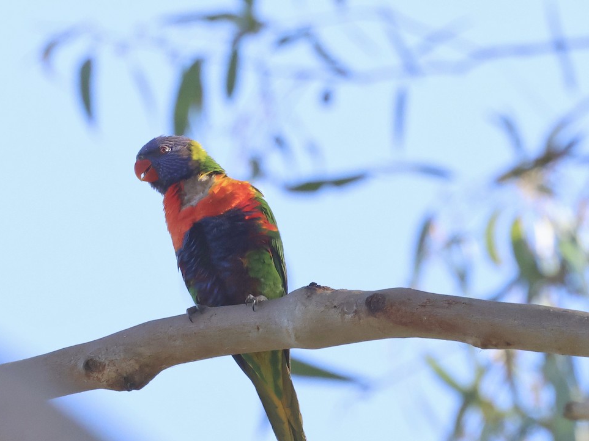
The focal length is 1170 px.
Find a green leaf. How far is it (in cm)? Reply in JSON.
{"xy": [326, 183], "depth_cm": 111.2}
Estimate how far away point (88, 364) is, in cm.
81.2
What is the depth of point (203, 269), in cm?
102.3
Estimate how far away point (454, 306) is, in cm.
74.9
